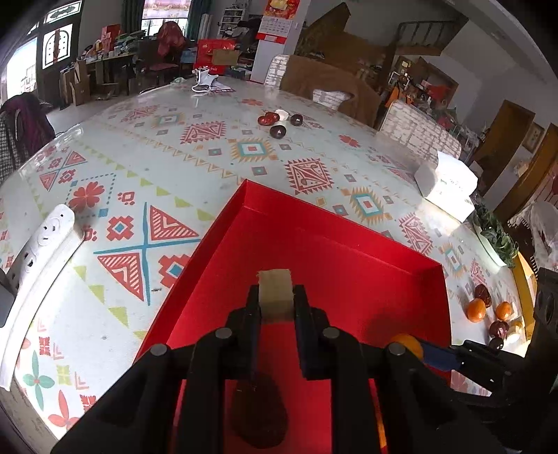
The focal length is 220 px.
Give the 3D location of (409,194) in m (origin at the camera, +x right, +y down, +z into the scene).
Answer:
(0.243, -0.076, 0.337)

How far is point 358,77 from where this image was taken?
2.342 metres

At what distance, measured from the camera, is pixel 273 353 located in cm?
13.3

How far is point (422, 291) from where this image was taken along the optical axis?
19.7 cm

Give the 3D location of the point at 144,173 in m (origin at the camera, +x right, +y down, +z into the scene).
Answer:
(-0.160, -0.075, 0.213)

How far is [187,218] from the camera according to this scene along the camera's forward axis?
0.189m

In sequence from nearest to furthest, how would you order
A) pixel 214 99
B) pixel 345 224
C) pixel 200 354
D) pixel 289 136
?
pixel 200 354
pixel 345 224
pixel 289 136
pixel 214 99

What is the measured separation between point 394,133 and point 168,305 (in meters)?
0.905

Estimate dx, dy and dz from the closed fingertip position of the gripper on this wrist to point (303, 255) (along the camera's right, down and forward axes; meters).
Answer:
(0.023, -0.017, 0.060)

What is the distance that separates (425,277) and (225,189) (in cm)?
24.8

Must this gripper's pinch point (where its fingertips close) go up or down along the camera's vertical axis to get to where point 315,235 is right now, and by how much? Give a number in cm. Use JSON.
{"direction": "up", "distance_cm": 3.5}

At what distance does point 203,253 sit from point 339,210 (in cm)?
16.8

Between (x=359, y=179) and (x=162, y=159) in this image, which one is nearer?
(x=162, y=159)

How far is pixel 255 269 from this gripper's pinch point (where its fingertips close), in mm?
46

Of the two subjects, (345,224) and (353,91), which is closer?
(345,224)

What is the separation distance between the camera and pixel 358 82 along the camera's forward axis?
2.026 feet

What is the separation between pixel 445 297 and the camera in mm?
160

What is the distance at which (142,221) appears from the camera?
0.570ft

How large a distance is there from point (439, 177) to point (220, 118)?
42.3 cm

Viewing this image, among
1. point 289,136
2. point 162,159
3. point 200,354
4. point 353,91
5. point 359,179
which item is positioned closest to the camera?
point 200,354

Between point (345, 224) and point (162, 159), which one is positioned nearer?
point (345, 224)

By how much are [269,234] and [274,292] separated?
0.098m

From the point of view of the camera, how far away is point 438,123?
72.41 inches

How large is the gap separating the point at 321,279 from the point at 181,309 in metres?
0.116

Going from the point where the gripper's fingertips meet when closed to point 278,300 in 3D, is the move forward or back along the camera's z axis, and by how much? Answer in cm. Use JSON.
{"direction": "back", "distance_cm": 3.0}

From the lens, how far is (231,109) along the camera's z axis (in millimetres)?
377

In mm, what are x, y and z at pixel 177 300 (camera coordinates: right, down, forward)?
(-64, 42, 123)
